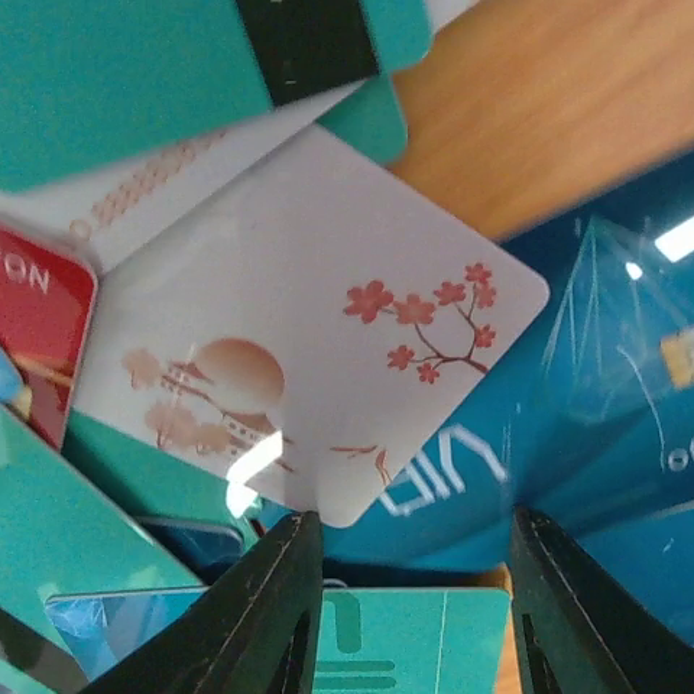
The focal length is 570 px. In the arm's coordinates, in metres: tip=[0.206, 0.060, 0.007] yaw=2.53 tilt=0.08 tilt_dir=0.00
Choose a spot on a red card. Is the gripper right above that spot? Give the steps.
Red card: at (29, 289)
Going straight down, the gripper lands at: (416, 544)
Gap right in the picture: about -0.049 m
Gap up in the picture: about 0.047 m
Picture right, in the arm's axes = (cos(yaw), sin(yaw)) = (cos(2.53), sin(2.53)) = (-0.819, 0.574)
Picture up, in the arm's axes = (-sin(yaw), cos(yaw)) = (-0.574, -0.819)
Move = gap right * picture right + gap up * picture up = -0.049 * (-0.819, 0.574) + 0.047 * (-0.574, -0.819) = (0.013, -0.067) m
Target = tip + move = (0.206, 0.060) + (0.013, -0.067) = (0.219, -0.007) m
Distance to move = sqrt(0.013^2 + (-0.067)^2) = 0.068 m
Lined up (within 0.02 m)? 0.068 >= 0.02, so no
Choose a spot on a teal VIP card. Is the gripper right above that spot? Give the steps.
Teal VIP card: at (405, 642)
Going straight down, the gripper lands at: (416, 544)
Gap right in the picture: about -0.002 m
Gap up in the picture: about -0.025 m
Picture right, in the arm's axes = (cos(yaw), sin(yaw)) = (cos(2.53), sin(2.53)) = (-0.819, 0.574)
Picture up, in the arm's axes = (-sin(yaw), cos(yaw)) = (-0.574, -0.819)
Move = gap right * picture right + gap up * picture up = -0.002 * (-0.819, 0.574) + (-0.025) * (-0.574, -0.819) = (0.016, 0.019) m
Target = tip + move = (0.206, 0.060) + (0.016, 0.019) = (0.222, 0.079) m
Distance to move = sqrt(0.016^2 + 0.019^2) = 0.025 m
Lined up (within 0.02 m)? 0.025 >= 0.02, so no
